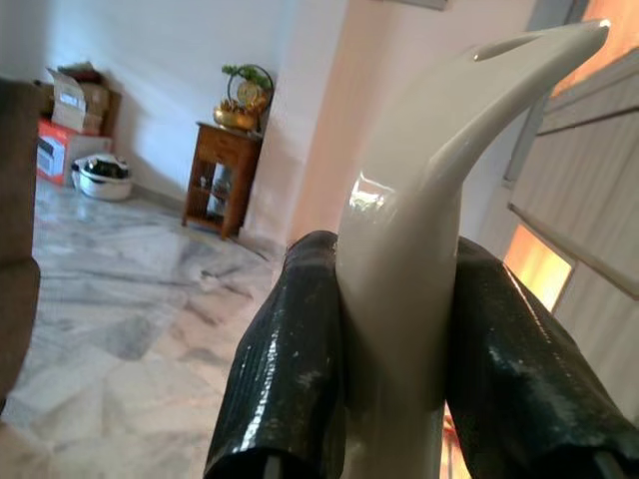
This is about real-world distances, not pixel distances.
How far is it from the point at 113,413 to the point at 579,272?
4.037 feet

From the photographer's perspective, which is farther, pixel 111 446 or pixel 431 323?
pixel 111 446

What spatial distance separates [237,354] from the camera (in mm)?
61

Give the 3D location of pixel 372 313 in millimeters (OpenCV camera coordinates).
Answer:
(9, 14, 65)

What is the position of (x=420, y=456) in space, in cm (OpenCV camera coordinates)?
(2.0, 4.5, 7.9)

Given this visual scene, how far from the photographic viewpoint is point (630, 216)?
30.54 inches

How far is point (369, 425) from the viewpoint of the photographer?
7.0 centimetres

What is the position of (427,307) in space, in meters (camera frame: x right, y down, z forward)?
(0.018, 0.013, 0.065)

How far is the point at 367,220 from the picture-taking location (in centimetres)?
6.5

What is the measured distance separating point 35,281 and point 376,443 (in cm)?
102.1

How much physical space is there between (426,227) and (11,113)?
1026mm

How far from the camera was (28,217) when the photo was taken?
2.795 feet

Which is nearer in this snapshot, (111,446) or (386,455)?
(386,455)

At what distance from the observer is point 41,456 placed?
0.913 meters

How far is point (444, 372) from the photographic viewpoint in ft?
0.237

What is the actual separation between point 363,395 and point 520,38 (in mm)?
66

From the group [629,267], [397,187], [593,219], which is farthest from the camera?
[593,219]

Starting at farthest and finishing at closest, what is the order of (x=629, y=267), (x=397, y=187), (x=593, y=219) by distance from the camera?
1. (x=593, y=219)
2. (x=629, y=267)
3. (x=397, y=187)

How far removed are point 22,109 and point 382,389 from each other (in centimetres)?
102.7

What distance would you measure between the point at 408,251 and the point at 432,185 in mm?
11

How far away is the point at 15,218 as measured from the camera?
0.833 m

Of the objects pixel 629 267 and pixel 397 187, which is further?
pixel 629 267

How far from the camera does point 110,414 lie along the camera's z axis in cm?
108.1
